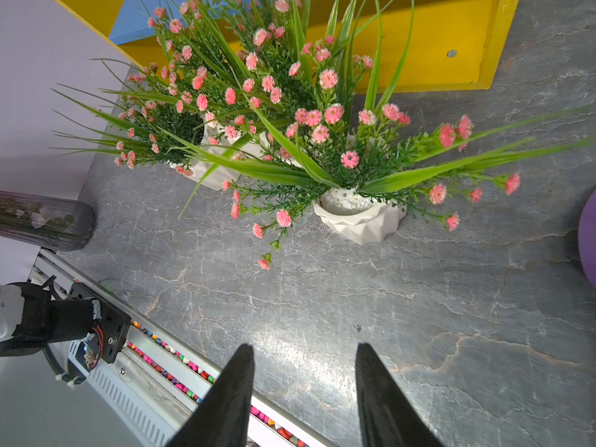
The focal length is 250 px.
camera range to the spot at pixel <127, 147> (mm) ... 289
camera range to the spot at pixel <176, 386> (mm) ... 358
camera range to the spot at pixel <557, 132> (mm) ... 226
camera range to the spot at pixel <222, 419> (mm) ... 69
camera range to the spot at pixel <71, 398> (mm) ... 445
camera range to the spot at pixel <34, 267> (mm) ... 613
